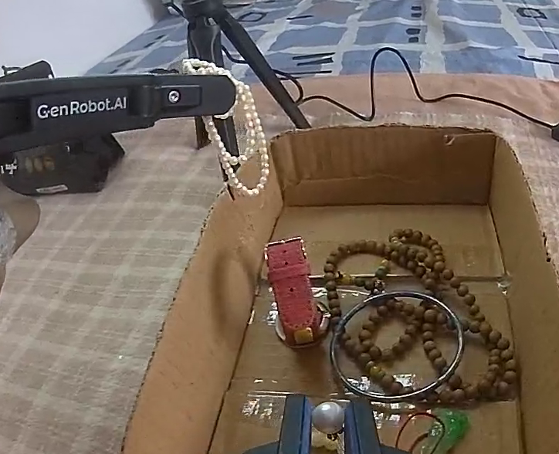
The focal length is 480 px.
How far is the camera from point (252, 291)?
0.964 ft

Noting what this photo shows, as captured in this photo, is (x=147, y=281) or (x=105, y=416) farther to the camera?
(x=147, y=281)

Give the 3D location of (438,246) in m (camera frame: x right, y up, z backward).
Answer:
(0.098, -0.011, -0.281)

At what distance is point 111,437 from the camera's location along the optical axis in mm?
241

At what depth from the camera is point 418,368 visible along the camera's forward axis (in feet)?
0.757

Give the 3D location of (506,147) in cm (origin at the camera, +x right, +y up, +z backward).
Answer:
(14.0, 5.3, -27.1)

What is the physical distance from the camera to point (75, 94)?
0.121 metres

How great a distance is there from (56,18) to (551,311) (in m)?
1.045

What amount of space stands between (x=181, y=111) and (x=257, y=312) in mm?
147

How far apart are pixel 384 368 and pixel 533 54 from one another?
1.901 ft

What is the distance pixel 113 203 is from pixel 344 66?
0.369 metres

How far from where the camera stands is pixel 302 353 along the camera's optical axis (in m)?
0.256

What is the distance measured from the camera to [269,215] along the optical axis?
0.337 metres

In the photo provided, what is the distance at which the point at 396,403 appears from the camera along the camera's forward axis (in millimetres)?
216

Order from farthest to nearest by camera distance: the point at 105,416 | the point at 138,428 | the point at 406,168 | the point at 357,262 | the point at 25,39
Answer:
the point at 25,39
the point at 406,168
the point at 357,262
the point at 105,416
the point at 138,428

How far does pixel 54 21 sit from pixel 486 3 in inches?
35.76

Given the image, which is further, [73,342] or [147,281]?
[147,281]

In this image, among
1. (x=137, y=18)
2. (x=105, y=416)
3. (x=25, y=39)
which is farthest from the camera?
(x=137, y=18)

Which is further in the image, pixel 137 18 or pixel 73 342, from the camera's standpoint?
pixel 137 18

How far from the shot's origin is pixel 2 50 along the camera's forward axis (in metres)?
0.760

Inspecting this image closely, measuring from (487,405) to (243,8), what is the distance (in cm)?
107.8

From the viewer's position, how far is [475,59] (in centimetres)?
58.5

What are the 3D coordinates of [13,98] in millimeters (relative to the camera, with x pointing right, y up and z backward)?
(-69, 35, -106)
